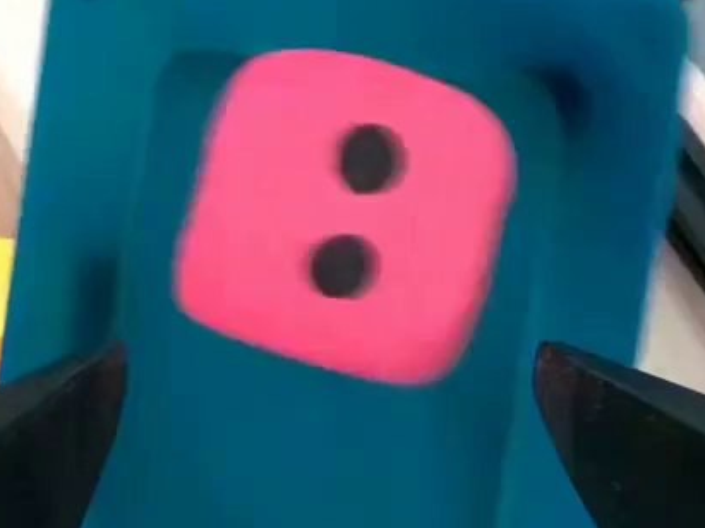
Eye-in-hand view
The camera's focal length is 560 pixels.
Q: Quick one: pixel column 614, row 225 nearer the lens than pixel column 448, row 307? Answer yes or no.
A: No.
Q: what is distance between pixel column 448, row 307 and pixel column 335, row 11
Answer in cm. Use a full sentence.
A: As the crow flies, pixel column 448, row 307 to pixel column 335, row 11 is 12.0 cm.
Q: Is it pixel column 642, row 230 or pixel column 546, row 299 that's farther from the camera? Use a full sentence.
A: For pixel column 642, row 230 versus pixel column 546, row 299, the deeper object is pixel column 546, row 299.
